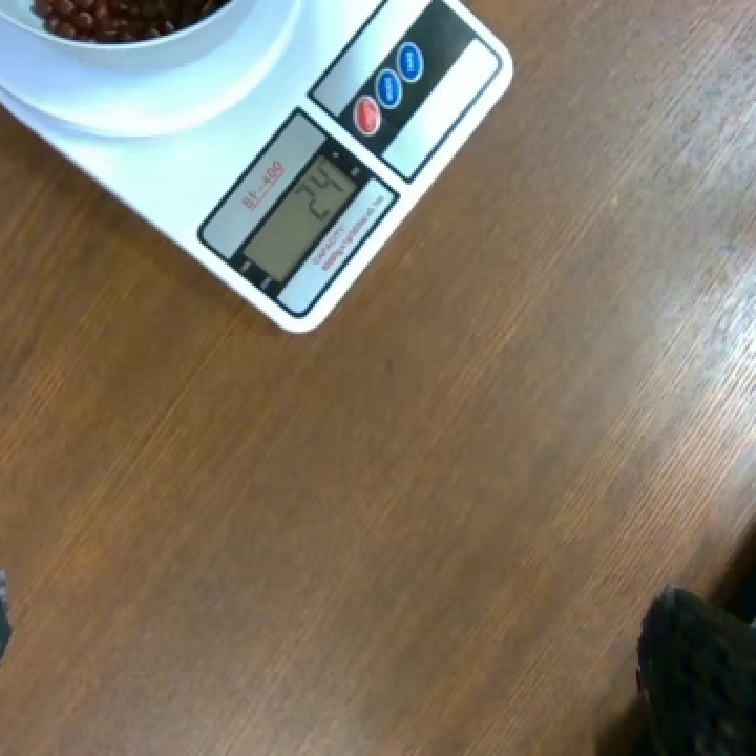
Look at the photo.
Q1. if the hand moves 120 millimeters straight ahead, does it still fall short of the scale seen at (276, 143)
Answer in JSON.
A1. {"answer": true}

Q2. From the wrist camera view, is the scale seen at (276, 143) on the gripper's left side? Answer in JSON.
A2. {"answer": true}

